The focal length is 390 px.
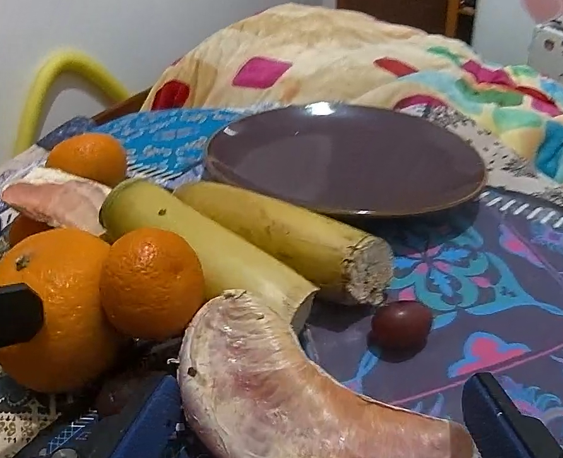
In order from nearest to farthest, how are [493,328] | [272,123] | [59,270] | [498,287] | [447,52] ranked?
1. [59,270]
2. [493,328]
3. [498,287]
4. [272,123]
5. [447,52]

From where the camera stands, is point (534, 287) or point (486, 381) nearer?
point (486, 381)

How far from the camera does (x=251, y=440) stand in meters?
0.10

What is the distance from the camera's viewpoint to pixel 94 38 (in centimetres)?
117.7

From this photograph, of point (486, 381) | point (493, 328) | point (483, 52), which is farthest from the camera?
point (483, 52)

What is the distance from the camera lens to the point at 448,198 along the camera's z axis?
8.14 inches

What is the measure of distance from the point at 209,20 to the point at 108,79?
2.126 feet

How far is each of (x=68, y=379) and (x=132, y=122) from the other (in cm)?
33.4

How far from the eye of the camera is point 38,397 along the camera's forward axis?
0.418 feet

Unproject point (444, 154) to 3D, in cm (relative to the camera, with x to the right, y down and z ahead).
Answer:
(11.9, -5.8, 27.1)

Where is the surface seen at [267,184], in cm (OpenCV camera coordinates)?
(-0.9, -2.8, 24.9)

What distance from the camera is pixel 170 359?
0.473 ft

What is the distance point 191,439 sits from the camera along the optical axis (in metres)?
0.12

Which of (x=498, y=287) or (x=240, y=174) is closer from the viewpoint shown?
(x=498, y=287)

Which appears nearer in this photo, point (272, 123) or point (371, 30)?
point (272, 123)

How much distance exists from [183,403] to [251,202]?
3.77 inches

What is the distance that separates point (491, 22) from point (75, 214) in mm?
2042

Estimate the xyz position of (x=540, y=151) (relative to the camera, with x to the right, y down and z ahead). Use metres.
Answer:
(0.337, -0.114, 0.428)

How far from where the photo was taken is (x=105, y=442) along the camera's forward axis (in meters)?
0.07

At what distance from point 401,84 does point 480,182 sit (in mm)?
301

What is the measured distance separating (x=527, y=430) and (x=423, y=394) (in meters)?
0.06

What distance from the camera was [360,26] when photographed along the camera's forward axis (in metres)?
0.82

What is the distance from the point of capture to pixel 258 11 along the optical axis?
1946 mm
